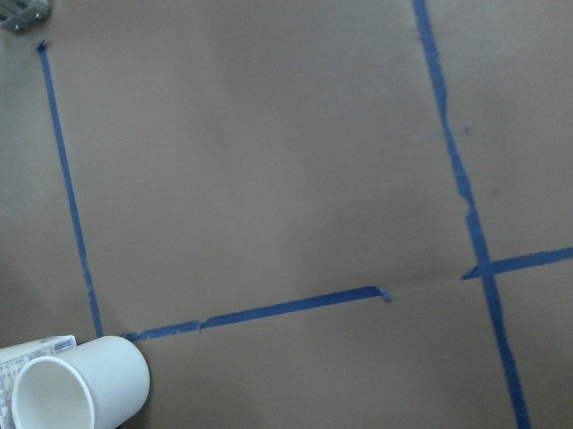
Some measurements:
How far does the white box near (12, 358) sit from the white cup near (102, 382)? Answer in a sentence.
The distance of the white cup near (102, 382) from the white box near (12, 358) is about 107 mm.

